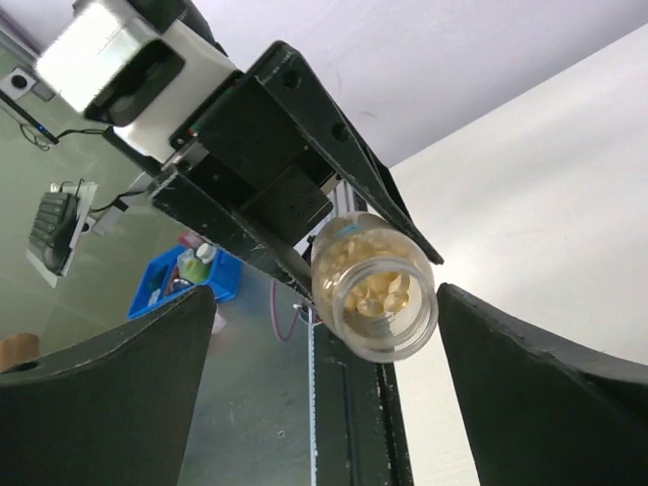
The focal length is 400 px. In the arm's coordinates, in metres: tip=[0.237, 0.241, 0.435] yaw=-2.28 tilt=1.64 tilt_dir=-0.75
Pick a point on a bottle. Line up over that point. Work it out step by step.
Bottle: at (375, 298)
Spot straight below the gripper: (331, 295)
Offset right in the image ≈ 0.014 m
Offset up in the image ≈ -0.002 m
Image right, in the arm's axes = (cos(yaw), sin(yaw)) = (cos(-2.28), sin(-2.28)) = (-0.651, -0.759)
Image up, in the arm's axes = (-sin(yaw), cos(yaw)) = (0.759, -0.651)
Move = offset right × image right + offset up × image up = 0.014 × (-0.651, -0.759) + (-0.002) × (0.759, -0.651) = (-0.011, -0.009) m
New position = tip + move = (0.237, 0.241) + (-0.011, -0.009) = (0.226, 0.232) m
Distance to move = √((-0.011)² + (-0.009)²) = 0.014 m
Already lined up (within 0.02 m)? 0.014 < 0.02, so yes
